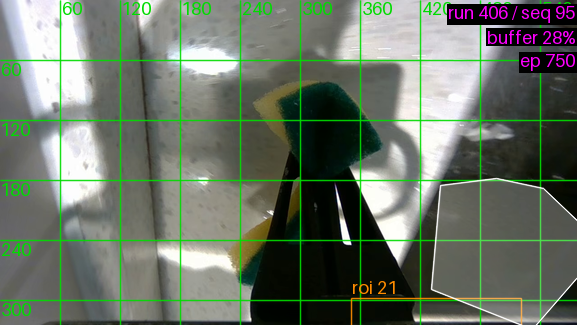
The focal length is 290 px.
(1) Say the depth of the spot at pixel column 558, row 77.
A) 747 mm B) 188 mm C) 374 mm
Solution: C
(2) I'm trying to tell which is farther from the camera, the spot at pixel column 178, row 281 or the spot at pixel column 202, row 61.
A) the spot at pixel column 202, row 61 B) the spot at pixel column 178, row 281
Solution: B
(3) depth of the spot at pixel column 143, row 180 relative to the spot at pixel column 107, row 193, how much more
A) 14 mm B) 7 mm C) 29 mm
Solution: C
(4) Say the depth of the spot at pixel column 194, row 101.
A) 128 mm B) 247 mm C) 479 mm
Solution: A
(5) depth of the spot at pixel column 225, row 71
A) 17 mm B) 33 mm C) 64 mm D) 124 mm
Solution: D
